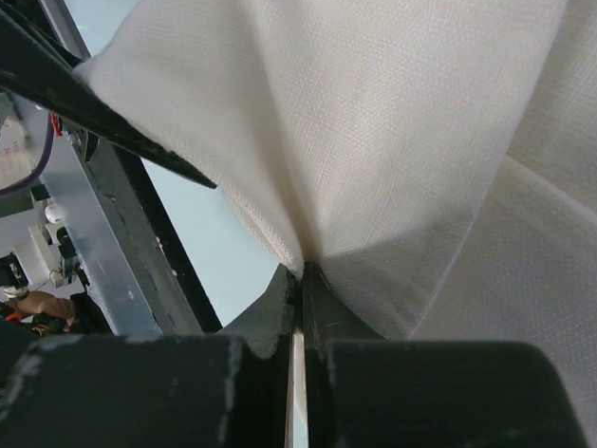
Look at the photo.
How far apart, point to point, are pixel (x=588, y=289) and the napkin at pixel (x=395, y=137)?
Roughly 2.2 inches.
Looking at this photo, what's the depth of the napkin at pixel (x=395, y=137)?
Roughly 3.9 inches.
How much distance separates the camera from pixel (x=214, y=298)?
Roughly 10.0 inches.
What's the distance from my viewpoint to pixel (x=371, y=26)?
Roughly 3.6 inches.
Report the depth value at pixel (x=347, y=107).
Roughly 4.1 inches.
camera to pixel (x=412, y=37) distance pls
Roughly 3.4 inches.
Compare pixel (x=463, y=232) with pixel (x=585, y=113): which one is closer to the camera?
Pixel (x=585, y=113).
